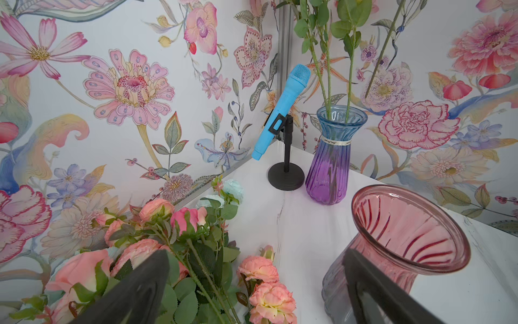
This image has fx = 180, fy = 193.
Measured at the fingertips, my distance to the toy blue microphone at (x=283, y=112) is 36.9 centimetres.
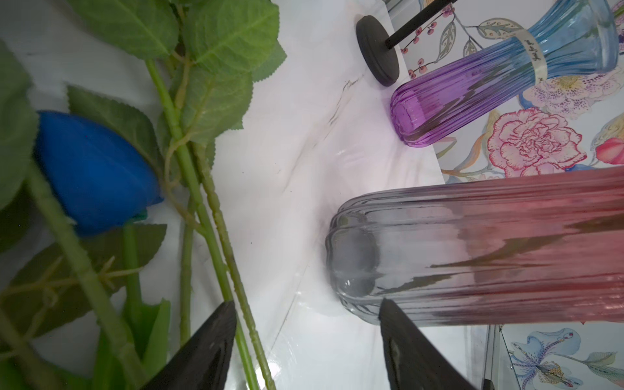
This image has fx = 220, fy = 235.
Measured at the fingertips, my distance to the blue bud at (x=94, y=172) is 9.5 centimetres.
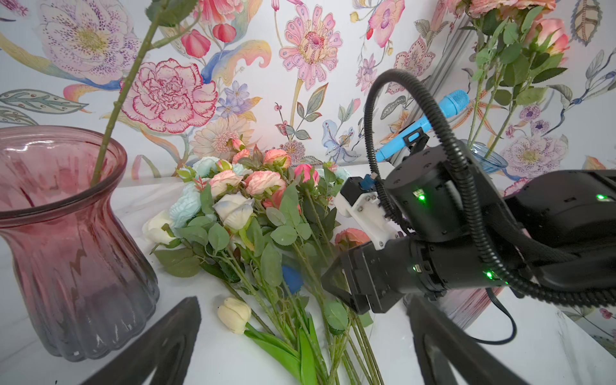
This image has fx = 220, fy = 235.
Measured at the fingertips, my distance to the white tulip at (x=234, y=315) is 22.5 centimetres.
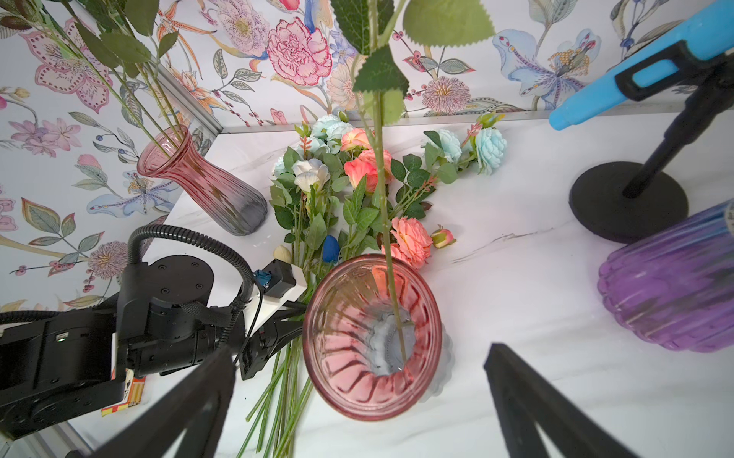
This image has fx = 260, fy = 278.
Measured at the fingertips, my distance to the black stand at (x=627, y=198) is 42.5 centimetres.
